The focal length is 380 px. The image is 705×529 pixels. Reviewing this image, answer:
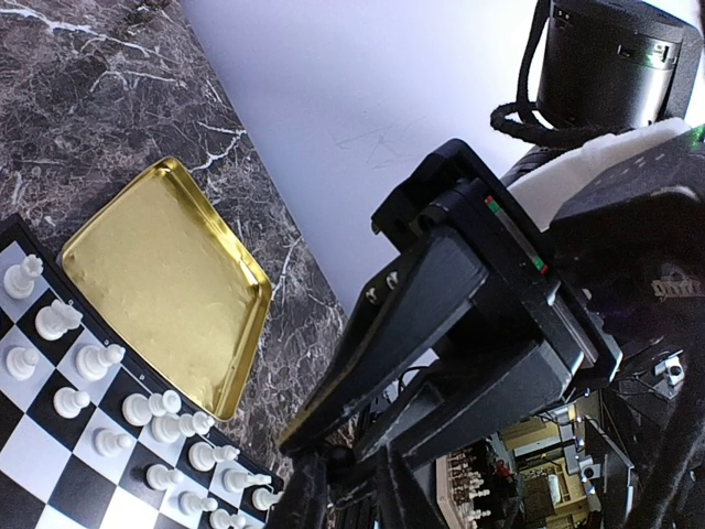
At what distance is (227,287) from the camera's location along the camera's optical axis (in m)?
0.34

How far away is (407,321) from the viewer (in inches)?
3.80

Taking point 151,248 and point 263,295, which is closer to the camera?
point 151,248

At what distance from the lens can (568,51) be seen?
0.11 m

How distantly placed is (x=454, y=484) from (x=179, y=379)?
2.156 ft

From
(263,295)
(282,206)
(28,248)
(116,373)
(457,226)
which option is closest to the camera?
(457,226)

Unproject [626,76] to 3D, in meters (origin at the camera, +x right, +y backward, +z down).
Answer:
(0.103, -0.099, -0.069)

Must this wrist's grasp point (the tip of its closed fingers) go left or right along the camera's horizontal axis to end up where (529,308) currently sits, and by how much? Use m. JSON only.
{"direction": "right", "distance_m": 0.051}

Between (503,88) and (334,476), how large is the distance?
569 mm

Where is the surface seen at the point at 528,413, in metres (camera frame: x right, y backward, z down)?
(0.055, -0.097, 0.044)

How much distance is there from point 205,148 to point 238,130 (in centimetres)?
10.8

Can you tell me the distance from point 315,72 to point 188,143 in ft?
0.86

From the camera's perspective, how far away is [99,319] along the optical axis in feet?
0.62

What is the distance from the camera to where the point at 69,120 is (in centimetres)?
22.3

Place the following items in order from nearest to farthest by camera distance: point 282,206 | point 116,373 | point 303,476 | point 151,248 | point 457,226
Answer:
point 303,476 → point 457,226 → point 116,373 → point 151,248 → point 282,206

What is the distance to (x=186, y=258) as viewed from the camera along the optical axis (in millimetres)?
305

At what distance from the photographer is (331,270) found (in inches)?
25.52

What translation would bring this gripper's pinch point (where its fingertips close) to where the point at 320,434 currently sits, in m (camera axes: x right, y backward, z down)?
(-0.009, -0.003, -0.008)

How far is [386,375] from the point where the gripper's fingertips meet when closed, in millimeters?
27

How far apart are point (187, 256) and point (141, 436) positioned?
0.538 feet

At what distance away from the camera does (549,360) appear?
0.10 m

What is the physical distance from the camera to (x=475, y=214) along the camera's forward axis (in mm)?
103

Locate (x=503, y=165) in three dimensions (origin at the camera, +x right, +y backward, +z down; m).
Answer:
(0.247, -0.531, -0.153)

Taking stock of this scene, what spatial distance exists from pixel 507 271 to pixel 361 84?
507 millimetres

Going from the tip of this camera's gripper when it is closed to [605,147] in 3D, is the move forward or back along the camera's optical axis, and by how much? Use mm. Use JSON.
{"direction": "back", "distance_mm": 23}

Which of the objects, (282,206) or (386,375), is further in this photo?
(282,206)

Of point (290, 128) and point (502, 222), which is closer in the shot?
point (502, 222)
